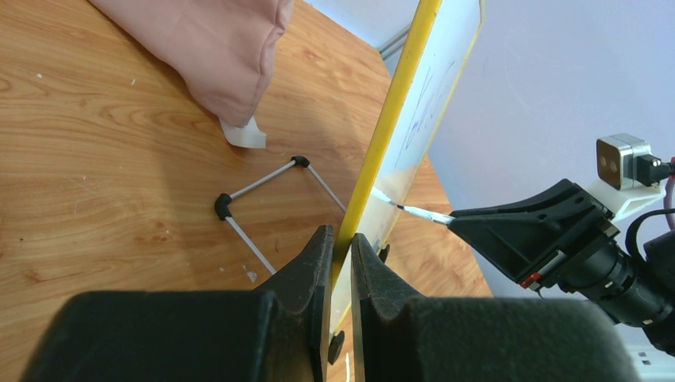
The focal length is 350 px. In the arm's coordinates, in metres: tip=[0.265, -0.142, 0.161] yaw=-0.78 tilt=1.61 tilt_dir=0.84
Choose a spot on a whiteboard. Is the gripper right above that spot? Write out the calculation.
Whiteboard: at (423, 68)
Spot straight below the gripper: (341, 237)
Gap right in the picture: about -0.028 m (measured parallel to the ground, though from here the point appears right of the landing spot)
Gap up in the picture: about 0.024 m
Picture right, in the arm's axes = (cos(yaw), sin(yaw)) = (cos(-0.78), sin(-0.78)) = (0.711, -0.703)
Picture up, in the arm's axes = (-sin(yaw), cos(yaw)) = (0.703, 0.711)
Move = gap right * picture right + gap up * picture up = -0.028 * (0.711, -0.703) + 0.024 * (0.703, 0.711) = (-0.003, 0.037) m
Target = tip + move = (0.265, -0.142) + (-0.003, 0.037) = (0.262, -0.105) m
Distance to move = sqrt((-0.003)^2 + 0.037^2) = 0.037 m
Lined up (within 0.02 m)? 0.037 >= 0.02, so no
